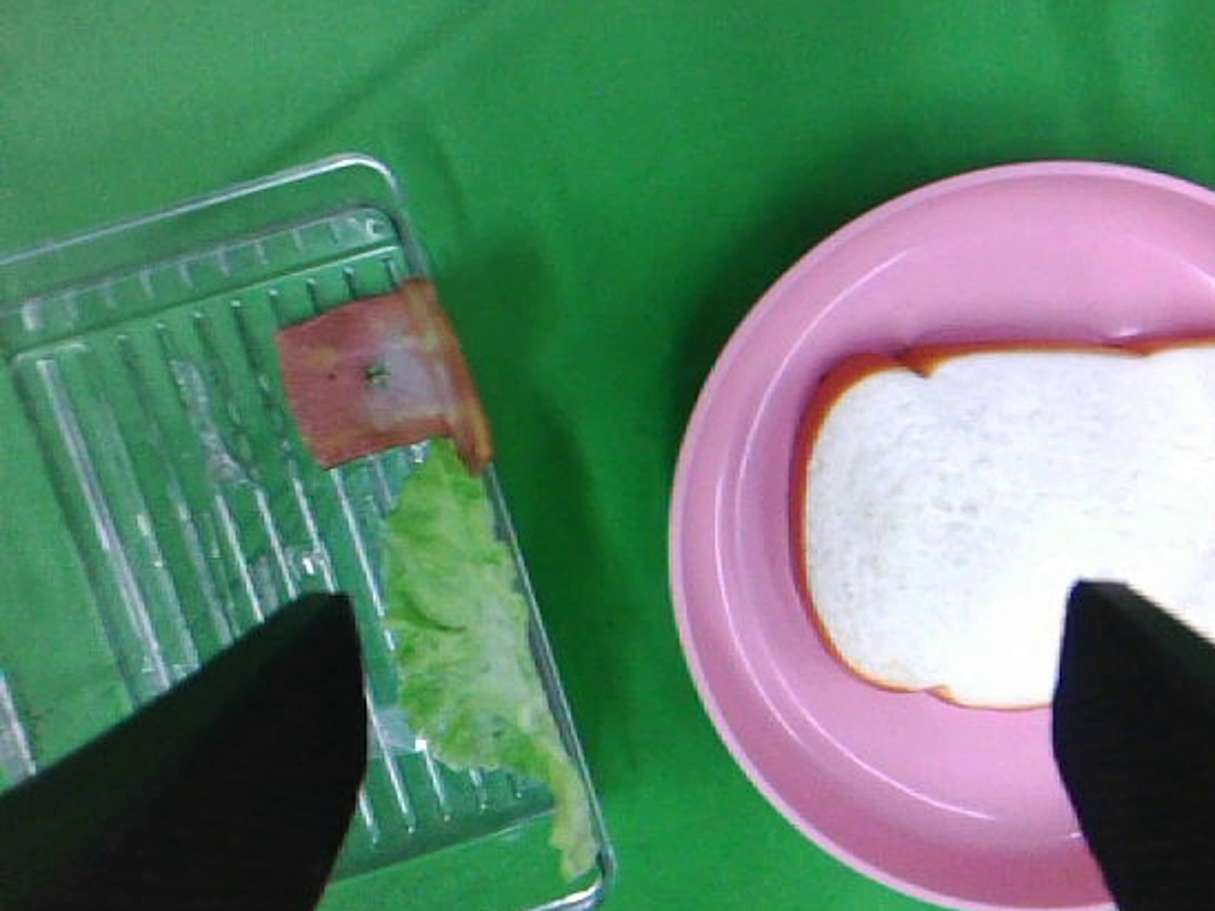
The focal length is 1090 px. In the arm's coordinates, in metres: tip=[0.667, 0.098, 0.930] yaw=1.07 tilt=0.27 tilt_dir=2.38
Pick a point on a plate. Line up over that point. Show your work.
Plate: at (940, 796)
Where the gripper would land: (643, 414)
Error right in the picture: about 0.087 m
Error up in the picture: about -0.110 m
Picture right, in the arm's axes = (cos(yaw), sin(yaw)) = (cos(1.07), sin(1.07)) = (0.480, 0.877)
Picture up, in the arm's axes = (-sin(yaw), cos(yaw)) = (-0.877, 0.480)
Move = error right * picture right + error up * picture up = 0.087 * (0.480, 0.877) + (-0.110) * (-0.877, 0.480) = (0.138, 0.023) m
Target = tip + move = (0.667, 0.098) + (0.138, 0.023) = (0.805, 0.121) m
Length of the move = sqrt(0.138^2 + 0.023^2) = 0.140 m
Lined up to begin with (within 0.02 m)? 0.140 >= 0.02, so no
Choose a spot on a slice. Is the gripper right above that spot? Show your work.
Slice: at (973, 481)
Where the gripper would land: (643, 414)
Error right in the picture: about 0.090 m
Error up in the picture: about -0.014 m
Picture right, in the arm's axes = (cos(yaw), sin(yaw)) = (cos(1.07), sin(1.07)) = (0.480, 0.877)
Picture up, in the arm's axes = (-sin(yaw), cos(yaw)) = (-0.877, 0.480)
Move = error right * picture right + error up * picture up = 0.090 * (0.480, 0.877) + (-0.014) * (-0.877, 0.480) = (0.055, 0.072) m
Target = tip + move = (0.667, 0.098) + (0.055, 0.072) = (0.722, 0.170) m
Length of the move = sqrt(0.055^2 + 0.072^2) = 0.091 m
Lined up (within 0.02 m)? 0.091 >= 0.02, so no
